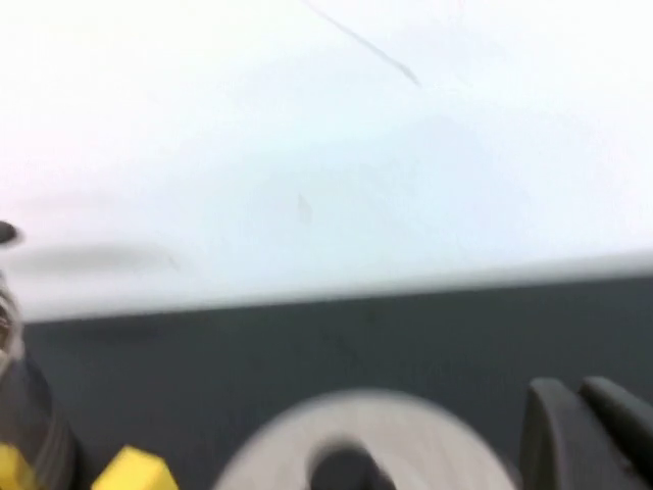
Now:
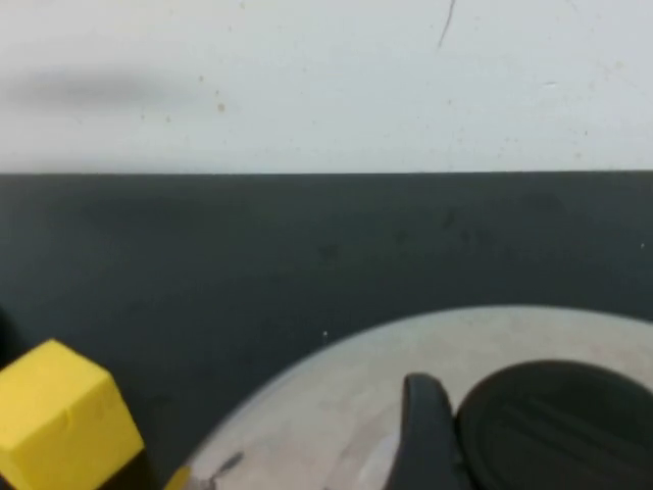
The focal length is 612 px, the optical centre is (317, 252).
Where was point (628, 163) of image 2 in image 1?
[412, 279]
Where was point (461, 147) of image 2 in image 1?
[320, 277]
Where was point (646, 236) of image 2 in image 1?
[415, 329]
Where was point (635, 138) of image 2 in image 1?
[413, 266]
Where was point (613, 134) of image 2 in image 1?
[401, 265]
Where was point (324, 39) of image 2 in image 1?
[231, 226]
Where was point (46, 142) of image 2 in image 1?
[49, 293]
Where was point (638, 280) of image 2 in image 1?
[406, 358]
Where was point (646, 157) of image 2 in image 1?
[421, 275]
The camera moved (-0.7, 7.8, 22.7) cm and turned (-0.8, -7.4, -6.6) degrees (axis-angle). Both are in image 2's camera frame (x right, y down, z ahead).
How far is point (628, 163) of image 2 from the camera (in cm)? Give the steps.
Same point in image 1: (412, 279)
Lens distortion: small
With the camera's turn undone = (412, 279) rotated by (0.8, 7.4, 6.6) degrees = (491, 287)
Shift in x = 491 - 628 = -137 px
Pixels from centre = 491 - 317 = 174 px
Depth = (focal length * move right - pixels from centre * move ahead) / shift = (612 * (-0.7) - 174 * 22.7) / (-137) = (-428.4 - 3949.8) / (-137) = -4378.2 / (-137) = 32.0 cm
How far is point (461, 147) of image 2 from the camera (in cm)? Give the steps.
Same point in image 1: (320, 277)
Lens distortion: small
With the camera's turn undone = (320, 277) rotated by (0.8, 7.4, 6.6) degrees = (397, 273)
Shift in y = 273 - 147 = 126 px
Pixels from centre = 273 - 252 = 21 px
Depth = (focal length * move down - pixels from centre * move ahead) / shift = (612 * 7.8 - 21 * 22.7) / 126 = (4773.6 - 476.7) / 126 = 4296.9 / 126 = 34.1 cm
